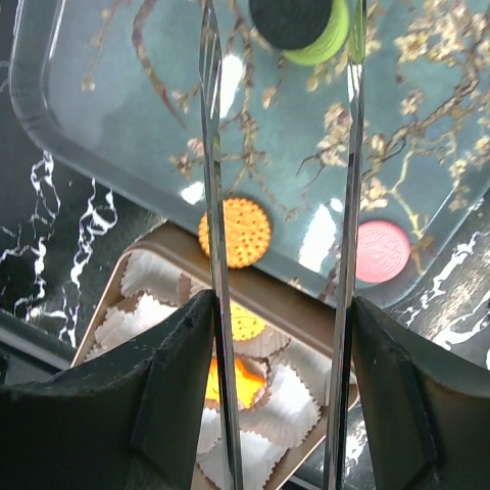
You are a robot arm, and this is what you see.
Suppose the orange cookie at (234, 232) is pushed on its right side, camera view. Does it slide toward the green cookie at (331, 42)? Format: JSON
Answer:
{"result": "no"}
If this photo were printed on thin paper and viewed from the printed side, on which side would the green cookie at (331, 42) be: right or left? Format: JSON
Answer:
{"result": "right"}
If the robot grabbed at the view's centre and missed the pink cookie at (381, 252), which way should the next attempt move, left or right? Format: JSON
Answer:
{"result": "right"}
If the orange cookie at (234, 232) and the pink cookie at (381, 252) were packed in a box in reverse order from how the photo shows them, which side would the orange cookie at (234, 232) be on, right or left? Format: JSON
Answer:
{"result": "right"}
